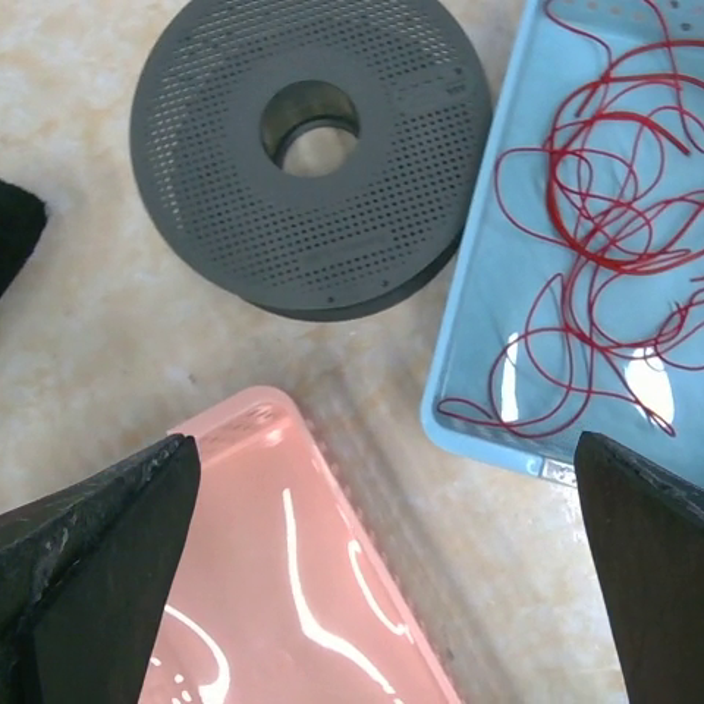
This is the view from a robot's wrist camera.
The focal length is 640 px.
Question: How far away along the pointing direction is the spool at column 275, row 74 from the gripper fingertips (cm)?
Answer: 26.5 cm.

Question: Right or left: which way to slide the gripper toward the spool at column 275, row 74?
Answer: Left.

